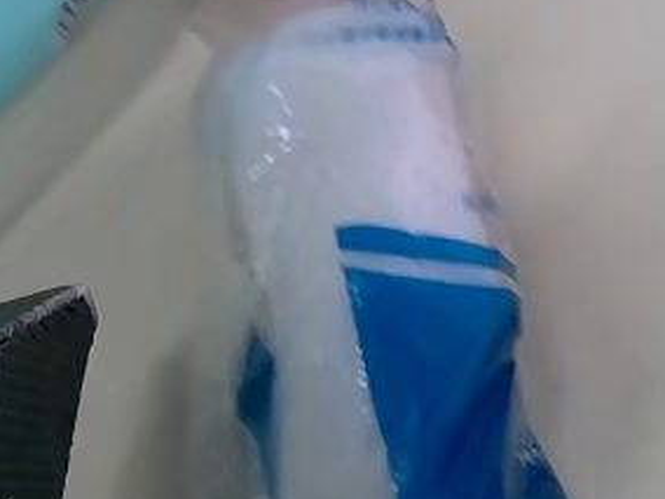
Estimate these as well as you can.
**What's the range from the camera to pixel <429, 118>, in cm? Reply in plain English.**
Looking through the camera, pixel <429, 118> is about 11.7 centimeters away.

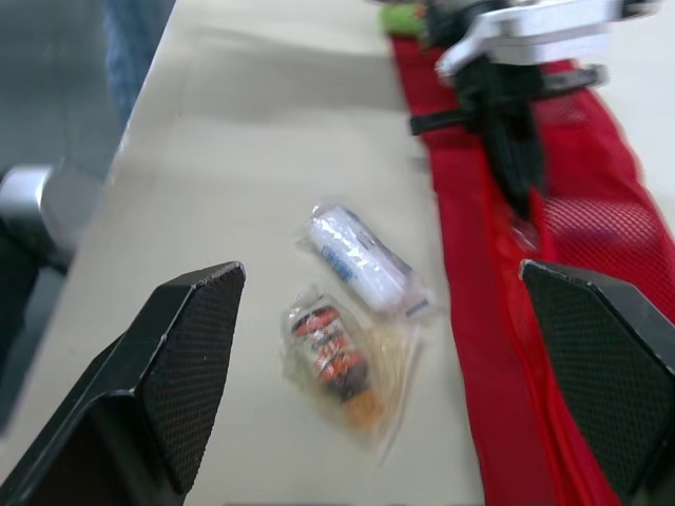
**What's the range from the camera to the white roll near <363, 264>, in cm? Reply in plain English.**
Looking through the camera, the white roll near <363, 264> is about 23.6 centimeters away.

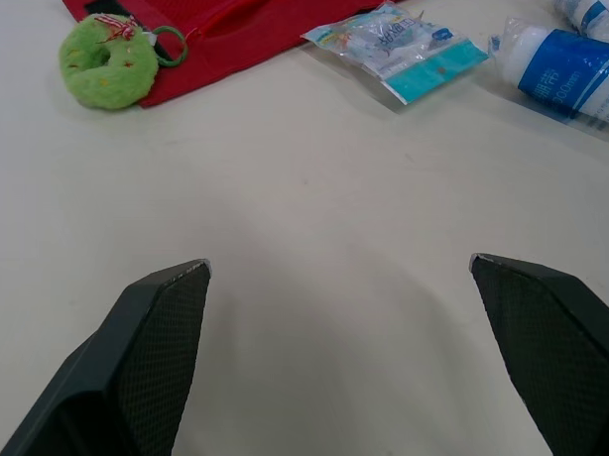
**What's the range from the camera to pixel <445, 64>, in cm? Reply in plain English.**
Looking through the camera, pixel <445, 64> is about 21.0 centimeters away.

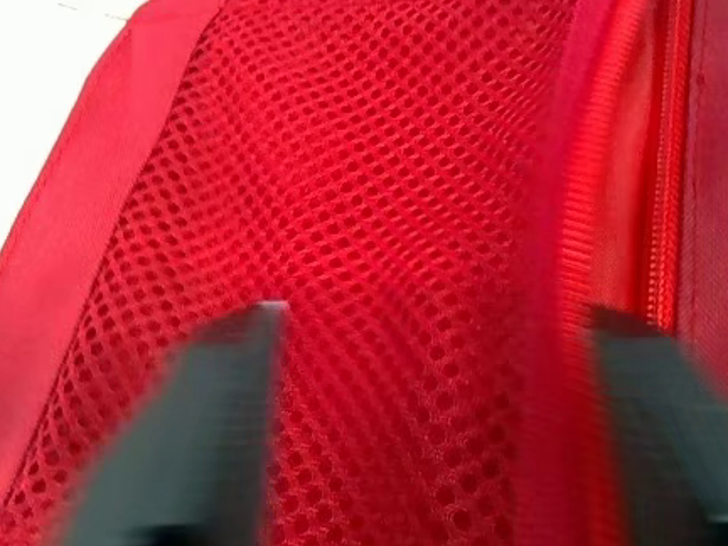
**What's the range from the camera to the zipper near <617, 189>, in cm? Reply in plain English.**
Looking through the camera, the zipper near <617, 189> is about 12.1 centimeters away.

